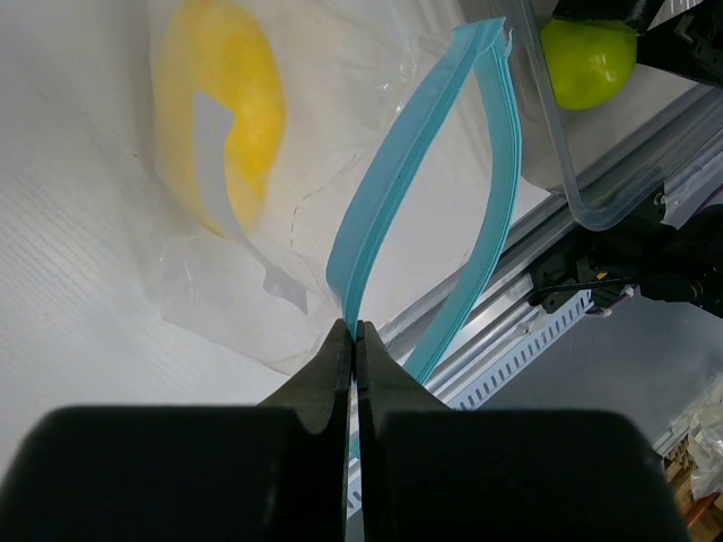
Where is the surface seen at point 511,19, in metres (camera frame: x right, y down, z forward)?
(0.083, -0.144, 0.245)

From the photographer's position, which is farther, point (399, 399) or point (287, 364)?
point (287, 364)

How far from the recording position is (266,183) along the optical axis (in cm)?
29.6

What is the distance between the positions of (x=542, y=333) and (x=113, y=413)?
51.2 centimetres

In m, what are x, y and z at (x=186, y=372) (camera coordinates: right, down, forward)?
(-0.128, 0.070, 0.317)

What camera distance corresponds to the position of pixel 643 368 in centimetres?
62.6

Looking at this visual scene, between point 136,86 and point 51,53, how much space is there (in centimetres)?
4.0

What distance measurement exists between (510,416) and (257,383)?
1.104ft

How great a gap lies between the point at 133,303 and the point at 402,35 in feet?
0.849

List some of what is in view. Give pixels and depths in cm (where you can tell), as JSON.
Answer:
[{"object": "bag", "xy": [328, 90], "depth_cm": 29.8}, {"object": "zipper", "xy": [390, 193]}]

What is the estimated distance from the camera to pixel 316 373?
0.096 metres

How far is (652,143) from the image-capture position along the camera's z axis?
472 millimetres

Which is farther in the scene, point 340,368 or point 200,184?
point 200,184

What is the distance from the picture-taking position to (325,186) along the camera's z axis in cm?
32.0

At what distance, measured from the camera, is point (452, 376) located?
0.449m

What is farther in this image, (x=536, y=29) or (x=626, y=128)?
(x=626, y=128)

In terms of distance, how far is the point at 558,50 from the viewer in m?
0.317

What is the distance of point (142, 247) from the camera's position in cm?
27.7
